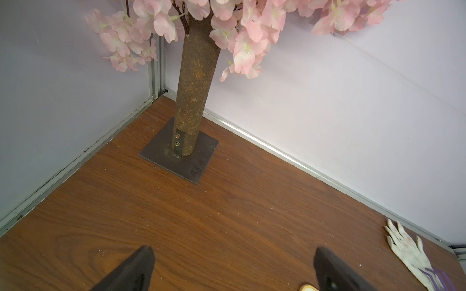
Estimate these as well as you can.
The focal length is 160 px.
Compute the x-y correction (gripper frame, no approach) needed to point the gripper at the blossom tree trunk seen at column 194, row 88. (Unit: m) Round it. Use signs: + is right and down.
[-0.06, -0.06]
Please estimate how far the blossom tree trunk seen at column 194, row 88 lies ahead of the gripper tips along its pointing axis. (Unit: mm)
214
